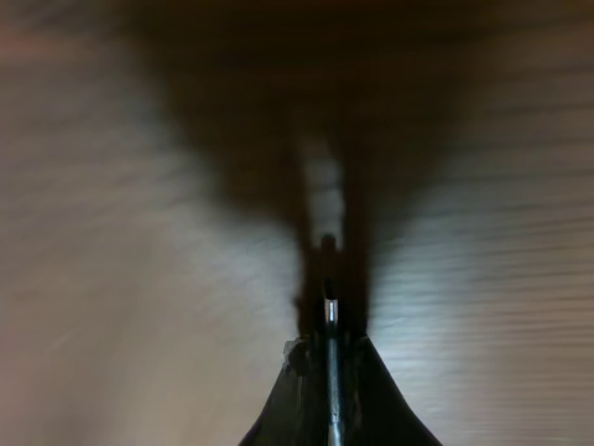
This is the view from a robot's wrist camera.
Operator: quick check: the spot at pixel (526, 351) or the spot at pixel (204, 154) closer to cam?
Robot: The spot at pixel (204, 154) is closer to the camera.
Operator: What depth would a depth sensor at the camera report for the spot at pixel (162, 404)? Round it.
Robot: Close to 0.13 m.
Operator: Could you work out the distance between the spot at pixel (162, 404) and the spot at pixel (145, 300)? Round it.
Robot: Looks like 0.06 m.
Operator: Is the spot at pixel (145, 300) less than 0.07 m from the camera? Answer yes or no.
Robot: No
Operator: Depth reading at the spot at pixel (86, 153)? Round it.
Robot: The spot at pixel (86, 153) sits about 0.07 m away.
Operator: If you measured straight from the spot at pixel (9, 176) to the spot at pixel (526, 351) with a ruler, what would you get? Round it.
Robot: Approximately 0.11 m.
